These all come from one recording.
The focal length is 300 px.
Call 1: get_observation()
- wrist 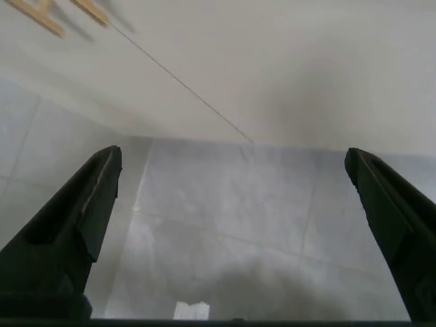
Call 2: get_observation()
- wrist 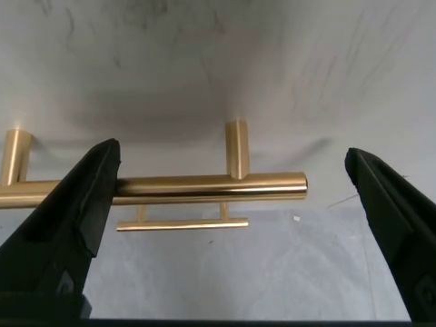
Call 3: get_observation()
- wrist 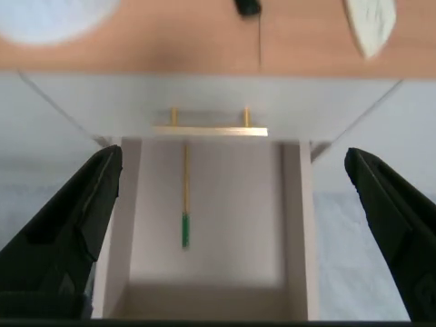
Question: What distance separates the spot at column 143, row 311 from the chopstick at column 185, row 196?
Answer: 24.4 cm.

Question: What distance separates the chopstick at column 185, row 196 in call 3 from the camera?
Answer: 64.8 cm.

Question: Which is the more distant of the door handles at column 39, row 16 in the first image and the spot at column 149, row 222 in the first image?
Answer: The spot at column 149, row 222 in the first image.

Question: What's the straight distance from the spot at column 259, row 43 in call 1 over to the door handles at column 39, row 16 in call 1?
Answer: 23.0 cm.

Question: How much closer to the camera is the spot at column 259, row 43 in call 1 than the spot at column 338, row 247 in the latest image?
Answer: 68.4 cm.

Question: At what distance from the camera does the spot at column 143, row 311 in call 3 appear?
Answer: 59.6 cm.

